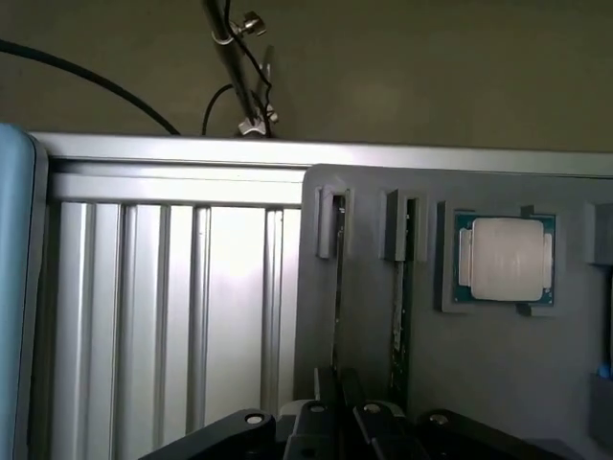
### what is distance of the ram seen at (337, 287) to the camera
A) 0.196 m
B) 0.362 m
A

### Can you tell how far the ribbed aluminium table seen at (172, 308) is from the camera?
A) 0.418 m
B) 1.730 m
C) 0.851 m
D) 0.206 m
D

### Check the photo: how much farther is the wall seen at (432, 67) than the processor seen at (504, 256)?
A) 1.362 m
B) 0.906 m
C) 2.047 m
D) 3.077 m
B

